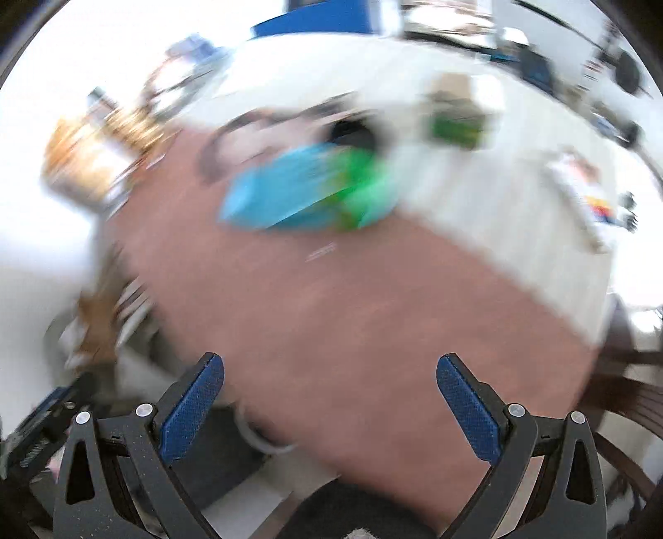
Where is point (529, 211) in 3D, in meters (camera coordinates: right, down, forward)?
(0.225, -0.077, 0.213)

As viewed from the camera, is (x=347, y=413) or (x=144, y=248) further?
(x=144, y=248)

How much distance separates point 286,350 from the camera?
253 millimetres

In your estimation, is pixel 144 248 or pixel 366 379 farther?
pixel 144 248

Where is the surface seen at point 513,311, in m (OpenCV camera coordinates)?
(0.176, 0.030, 0.196)

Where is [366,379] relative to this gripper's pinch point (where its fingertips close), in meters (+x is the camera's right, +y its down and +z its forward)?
(0.034, 0.057, 0.096)

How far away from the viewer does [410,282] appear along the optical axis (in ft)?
0.758

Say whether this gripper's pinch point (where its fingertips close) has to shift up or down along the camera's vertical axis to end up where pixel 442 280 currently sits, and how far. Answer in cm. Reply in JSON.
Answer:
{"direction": "up", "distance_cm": 3.6}

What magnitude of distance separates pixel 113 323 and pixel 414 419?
878 mm

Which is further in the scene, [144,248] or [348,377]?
[144,248]

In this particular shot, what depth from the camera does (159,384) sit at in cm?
62.5

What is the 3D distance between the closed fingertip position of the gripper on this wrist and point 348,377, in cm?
11.7

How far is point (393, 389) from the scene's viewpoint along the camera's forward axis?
0.215 metres

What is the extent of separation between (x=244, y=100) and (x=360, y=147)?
0.928ft

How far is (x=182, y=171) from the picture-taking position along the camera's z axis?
1.236 feet

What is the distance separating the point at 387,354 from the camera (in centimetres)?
22.4

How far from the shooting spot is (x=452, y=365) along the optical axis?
0.294 ft

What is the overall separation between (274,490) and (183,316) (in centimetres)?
102.8

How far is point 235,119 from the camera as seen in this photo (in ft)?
1.200

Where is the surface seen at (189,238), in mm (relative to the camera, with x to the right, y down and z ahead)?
(-206, -61, 330)

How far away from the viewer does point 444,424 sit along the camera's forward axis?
19.5 cm

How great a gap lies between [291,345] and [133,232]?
1.373 feet

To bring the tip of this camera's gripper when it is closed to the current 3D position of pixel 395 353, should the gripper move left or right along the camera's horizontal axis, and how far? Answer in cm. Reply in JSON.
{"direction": "right", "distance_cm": 5.9}

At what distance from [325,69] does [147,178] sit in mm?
428

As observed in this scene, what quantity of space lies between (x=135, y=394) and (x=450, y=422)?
942 millimetres
